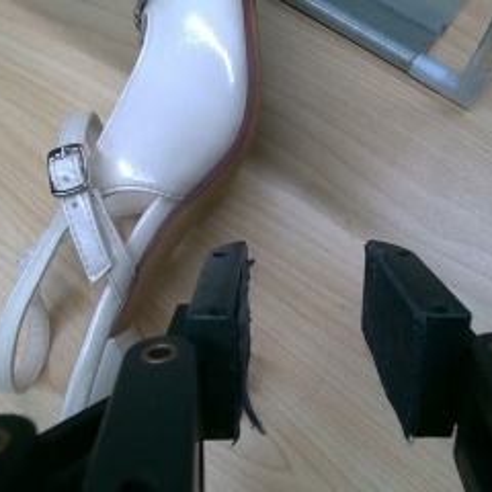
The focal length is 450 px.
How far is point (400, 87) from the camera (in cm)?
22.8
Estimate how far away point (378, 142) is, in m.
0.22
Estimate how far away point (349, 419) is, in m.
0.19
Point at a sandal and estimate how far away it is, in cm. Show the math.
Location: (148, 169)
Opposite edges: (52, 154), (184, 228)
Apparent size = sqrt((184 - 52)^2 + (228 - 154)^2) = 151 px
Physical size ≈ 5.1 cm
Distance = focal length * physical size / apparent size = 450 * 5.1 / 151 = 15.2 cm
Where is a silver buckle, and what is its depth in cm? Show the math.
Location: (64, 189)
Opposite edges: (50, 172), (87, 167)
Apparent size = sqrt((87 - 50)^2 + (172 - 167)^2) = 37 px
Physical size ≈ 1.1 cm
Distance = focal length * physical size / apparent size = 450 * 1.1 / 37 = 13.4 cm
